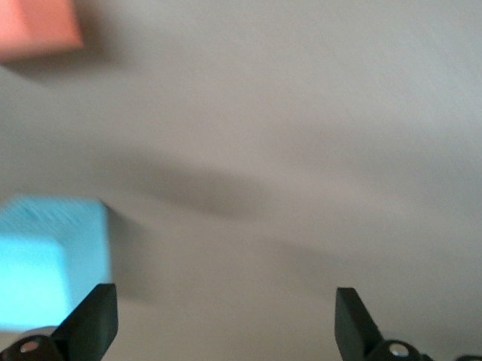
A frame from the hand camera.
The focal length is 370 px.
With pixel x growing to the right, is the gripper's x-coordinate larger or smaller than the light-blue block @ (x=33, y=257)'s in the camera image? Answer in JSON. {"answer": "larger"}
Suppose the light-blue block @ (x=33, y=257) gets nudged to the right in the picture; would it end up more centred? Answer in JSON. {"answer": "yes"}
